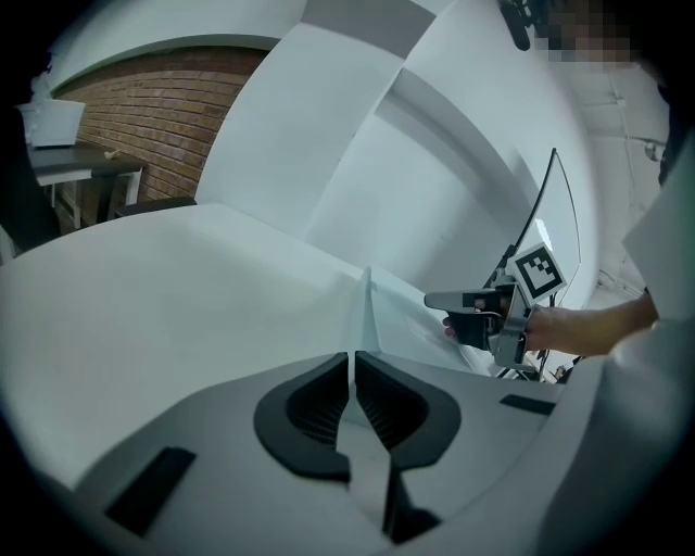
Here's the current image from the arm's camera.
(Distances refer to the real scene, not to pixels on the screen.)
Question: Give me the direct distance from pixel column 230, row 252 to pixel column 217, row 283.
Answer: ~0.095 meters

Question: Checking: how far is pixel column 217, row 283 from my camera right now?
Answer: ~0.181 meters

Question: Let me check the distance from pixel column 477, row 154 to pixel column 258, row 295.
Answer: ~0.994 meters

